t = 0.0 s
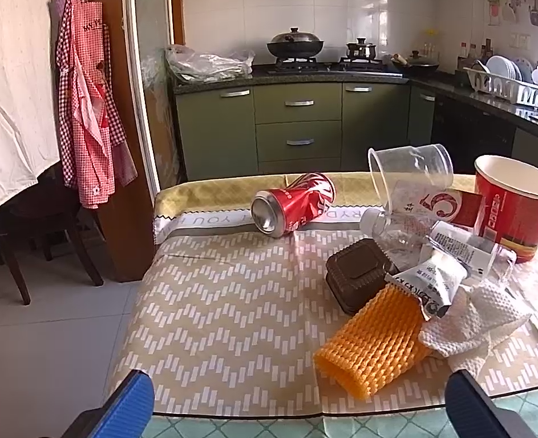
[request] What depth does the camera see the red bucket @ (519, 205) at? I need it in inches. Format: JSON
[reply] {"answer_in": 12.9}
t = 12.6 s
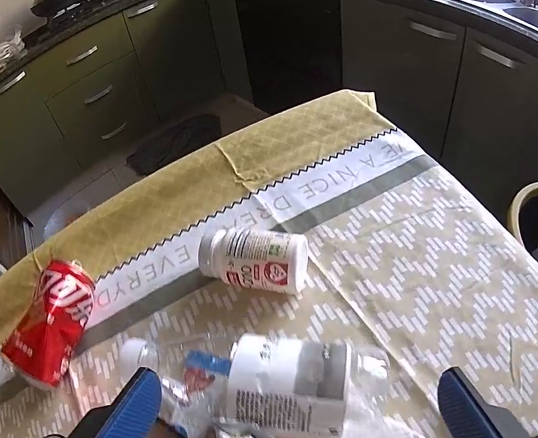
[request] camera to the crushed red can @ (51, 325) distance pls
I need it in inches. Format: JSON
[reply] {"answer_in": 9.3}
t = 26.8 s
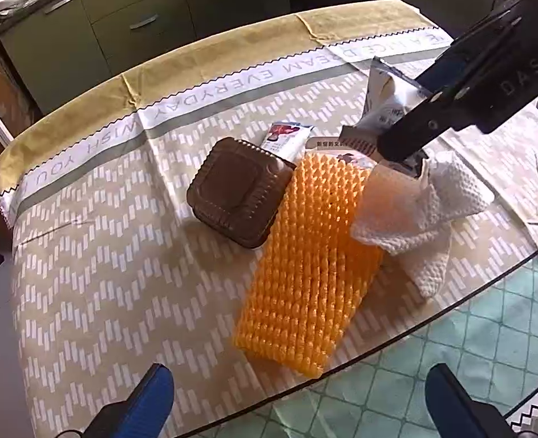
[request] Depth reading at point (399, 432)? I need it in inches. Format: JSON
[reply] {"answer_in": 6.3}
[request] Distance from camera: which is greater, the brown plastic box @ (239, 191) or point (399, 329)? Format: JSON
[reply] {"answer": "brown plastic box @ (239, 191)"}
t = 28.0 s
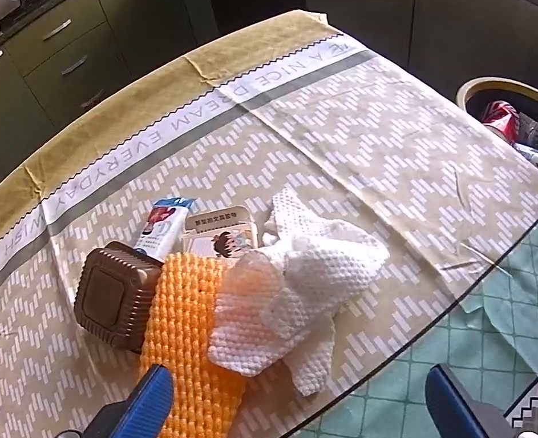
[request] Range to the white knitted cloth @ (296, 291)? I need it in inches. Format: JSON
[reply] {"answer_in": 7.0}
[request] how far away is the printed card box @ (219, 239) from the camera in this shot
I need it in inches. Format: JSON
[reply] {"answer_in": 9.8}
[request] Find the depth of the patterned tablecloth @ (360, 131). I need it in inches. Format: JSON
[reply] {"answer_in": 12.4}
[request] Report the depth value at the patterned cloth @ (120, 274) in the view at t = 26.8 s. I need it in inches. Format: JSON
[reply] {"answer_in": 9.8}
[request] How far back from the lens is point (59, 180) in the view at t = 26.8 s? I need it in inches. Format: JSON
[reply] {"answer_in": 13.1}
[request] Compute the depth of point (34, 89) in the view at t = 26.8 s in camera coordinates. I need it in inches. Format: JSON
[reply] {"answer_in": 51.8}
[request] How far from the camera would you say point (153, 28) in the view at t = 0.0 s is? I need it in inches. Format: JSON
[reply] {"answer_in": 53.6}
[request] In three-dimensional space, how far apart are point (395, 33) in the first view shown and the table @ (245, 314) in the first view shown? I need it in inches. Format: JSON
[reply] {"answer_in": 91.4}
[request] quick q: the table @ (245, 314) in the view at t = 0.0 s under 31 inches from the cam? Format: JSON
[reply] {"answer": true}
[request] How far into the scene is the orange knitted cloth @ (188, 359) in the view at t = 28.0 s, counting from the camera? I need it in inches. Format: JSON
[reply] {"answer_in": 7.0}
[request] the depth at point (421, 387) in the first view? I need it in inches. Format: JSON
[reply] {"answer_in": 9.3}
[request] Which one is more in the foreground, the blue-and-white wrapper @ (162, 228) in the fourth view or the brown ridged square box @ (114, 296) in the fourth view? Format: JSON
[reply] {"answer": "brown ridged square box"}
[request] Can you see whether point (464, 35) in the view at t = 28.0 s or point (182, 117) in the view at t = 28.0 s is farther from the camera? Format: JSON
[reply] {"answer": "point (464, 35) in the view at t = 28.0 s"}
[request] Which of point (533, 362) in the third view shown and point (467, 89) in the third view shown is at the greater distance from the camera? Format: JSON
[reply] {"answer": "point (533, 362) in the third view shown"}
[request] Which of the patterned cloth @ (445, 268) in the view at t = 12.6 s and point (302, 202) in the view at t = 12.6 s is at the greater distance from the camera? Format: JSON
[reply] {"answer": "point (302, 202) in the view at t = 12.6 s"}
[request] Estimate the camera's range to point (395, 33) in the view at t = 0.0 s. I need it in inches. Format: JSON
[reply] {"answer_in": 79.5}
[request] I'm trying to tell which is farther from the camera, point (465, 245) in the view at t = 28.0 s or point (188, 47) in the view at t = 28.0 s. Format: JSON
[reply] {"answer": "point (188, 47) in the view at t = 28.0 s"}
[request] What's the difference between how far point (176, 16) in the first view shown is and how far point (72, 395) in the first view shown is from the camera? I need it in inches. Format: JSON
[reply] {"answer_in": 33.1}
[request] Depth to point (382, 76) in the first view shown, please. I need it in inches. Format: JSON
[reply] {"answer_in": 66.7}
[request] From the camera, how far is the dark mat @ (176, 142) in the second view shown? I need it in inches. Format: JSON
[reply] {"answer_in": 67.2}
